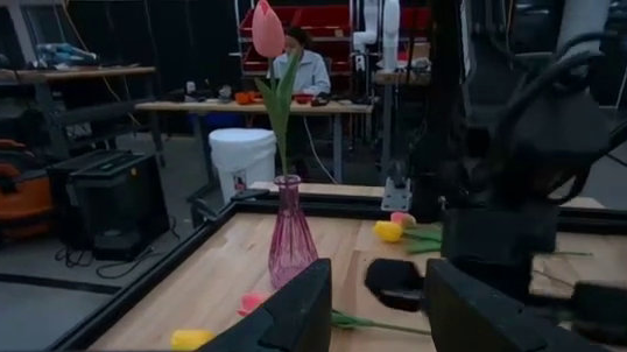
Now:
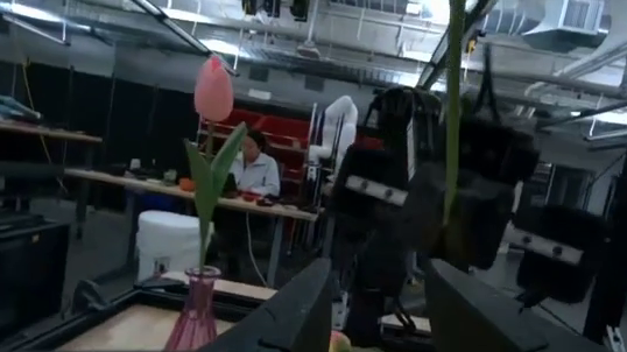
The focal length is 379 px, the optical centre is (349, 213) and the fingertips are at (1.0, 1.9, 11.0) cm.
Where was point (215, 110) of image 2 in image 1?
[272, 49]
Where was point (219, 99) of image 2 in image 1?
[275, 41]
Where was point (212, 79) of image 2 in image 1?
[266, 22]
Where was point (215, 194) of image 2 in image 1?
[283, 115]
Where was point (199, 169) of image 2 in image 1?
[268, 98]
